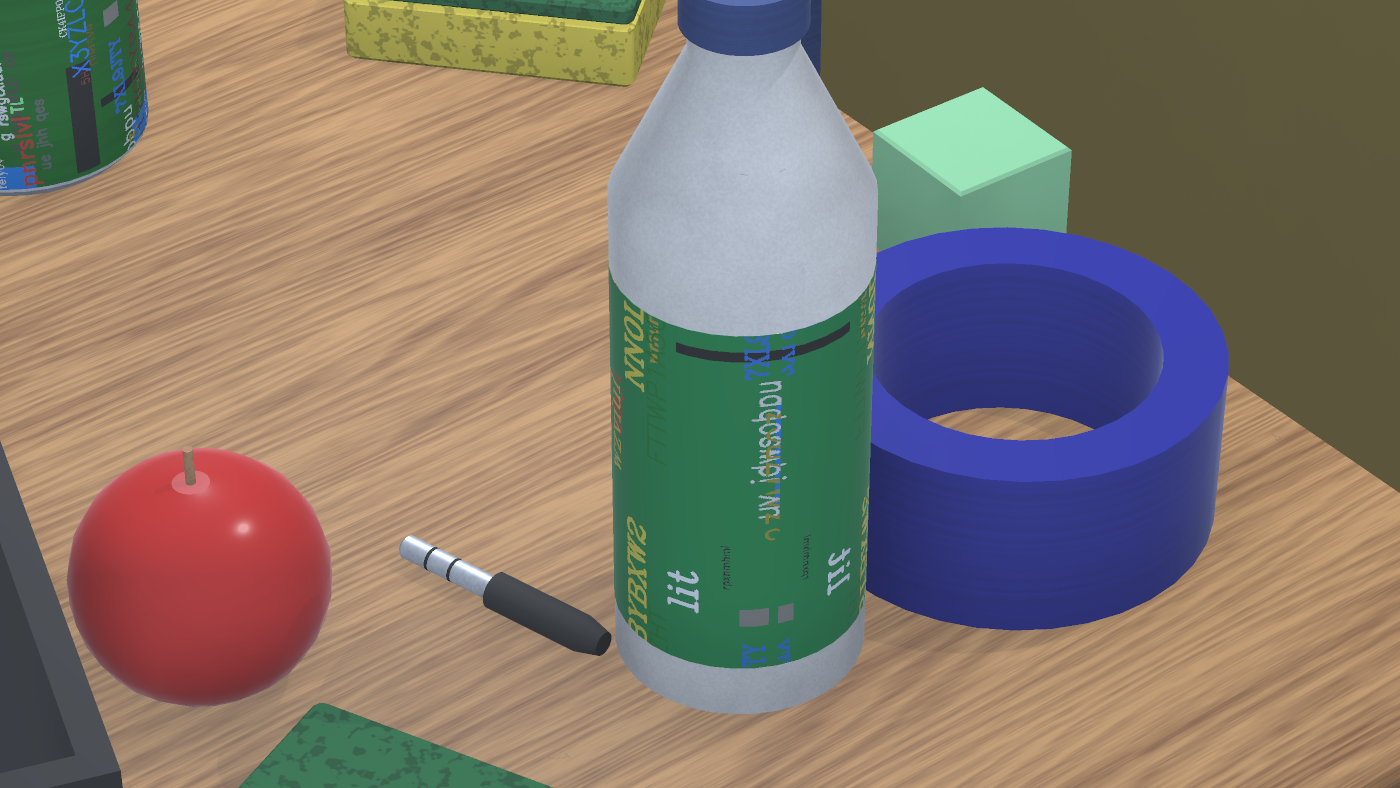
Before I pick it up, is the roll of tape wider than 4cm?
yes
Say the depth of the plug. Give it in centimetres. Roughly is fine. Tell me briefly.
Looks like 100cm.
